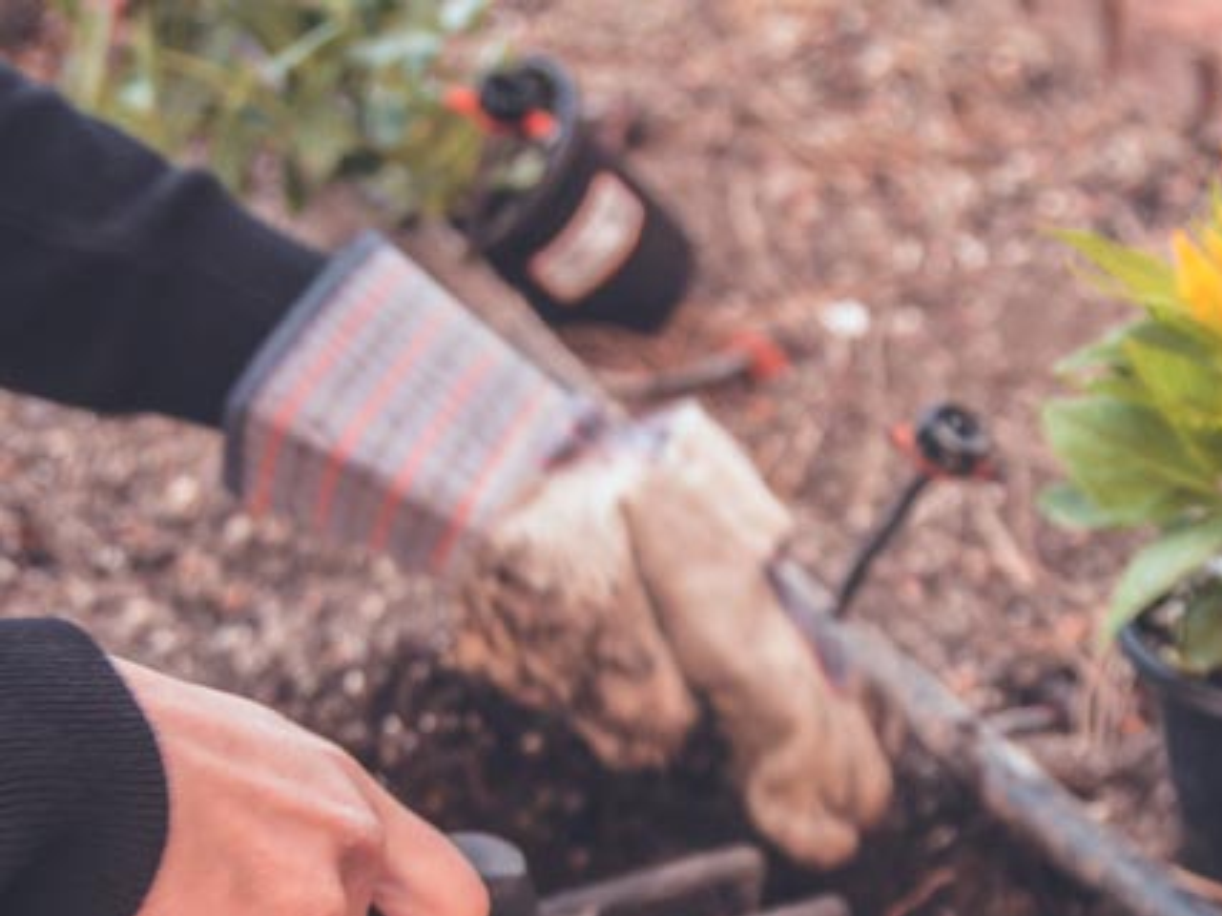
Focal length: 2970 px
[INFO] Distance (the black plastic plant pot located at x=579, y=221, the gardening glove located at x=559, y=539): 31 cm
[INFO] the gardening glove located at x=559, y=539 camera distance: 91 cm
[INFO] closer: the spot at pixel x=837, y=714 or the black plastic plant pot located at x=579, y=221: the spot at pixel x=837, y=714
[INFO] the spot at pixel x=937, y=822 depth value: 101 cm
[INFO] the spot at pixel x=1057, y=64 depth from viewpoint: 138 cm
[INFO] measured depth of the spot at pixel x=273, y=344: 92 cm
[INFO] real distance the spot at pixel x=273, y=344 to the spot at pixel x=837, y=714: 22 cm
